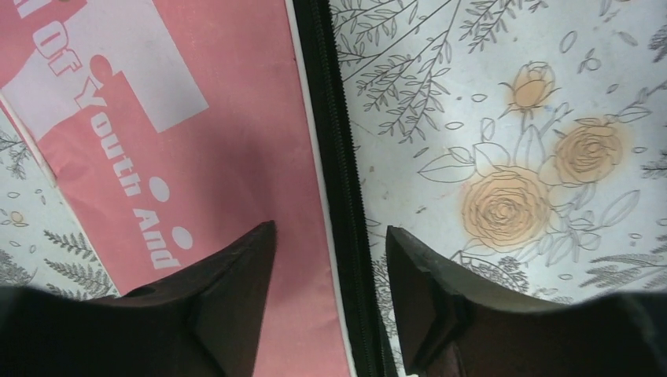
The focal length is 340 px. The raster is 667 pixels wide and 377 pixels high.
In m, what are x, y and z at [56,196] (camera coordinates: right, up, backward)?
(-0.162, -0.003, -0.195)

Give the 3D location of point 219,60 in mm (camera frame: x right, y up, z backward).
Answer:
(-44, 50, -128)

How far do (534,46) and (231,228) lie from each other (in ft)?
0.49

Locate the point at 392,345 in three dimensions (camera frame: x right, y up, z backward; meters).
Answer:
(0.032, -0.086, -0.189)

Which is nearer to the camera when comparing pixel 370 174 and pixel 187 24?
pixel 187 24

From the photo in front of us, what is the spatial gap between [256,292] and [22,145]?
0.17 metres

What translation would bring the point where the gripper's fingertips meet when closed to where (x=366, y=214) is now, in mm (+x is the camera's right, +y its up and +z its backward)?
(18, 7, -21)

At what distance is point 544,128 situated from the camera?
0.484 feet

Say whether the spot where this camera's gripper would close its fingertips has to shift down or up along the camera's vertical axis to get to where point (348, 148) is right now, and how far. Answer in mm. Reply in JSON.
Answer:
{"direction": "up", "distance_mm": 38}

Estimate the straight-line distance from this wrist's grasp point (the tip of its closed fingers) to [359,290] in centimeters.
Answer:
3.1

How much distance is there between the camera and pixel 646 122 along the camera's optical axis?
5.56 inches

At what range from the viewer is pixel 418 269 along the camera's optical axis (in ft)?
0.31

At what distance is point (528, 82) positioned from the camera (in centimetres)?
14.4

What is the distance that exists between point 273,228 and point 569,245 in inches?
5.48

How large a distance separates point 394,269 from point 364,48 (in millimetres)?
96

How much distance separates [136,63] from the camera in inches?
5.18

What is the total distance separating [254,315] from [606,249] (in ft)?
0.53

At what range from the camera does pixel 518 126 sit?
149 millimetres

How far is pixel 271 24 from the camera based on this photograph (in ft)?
0.41

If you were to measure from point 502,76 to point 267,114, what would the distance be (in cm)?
10.1

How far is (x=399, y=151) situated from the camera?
0.16 metres

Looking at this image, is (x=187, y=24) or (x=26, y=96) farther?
(x=26, y=96)

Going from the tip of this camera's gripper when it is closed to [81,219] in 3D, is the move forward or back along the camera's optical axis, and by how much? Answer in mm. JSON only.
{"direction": "forward", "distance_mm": 22}

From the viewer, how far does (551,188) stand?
154 millimetres
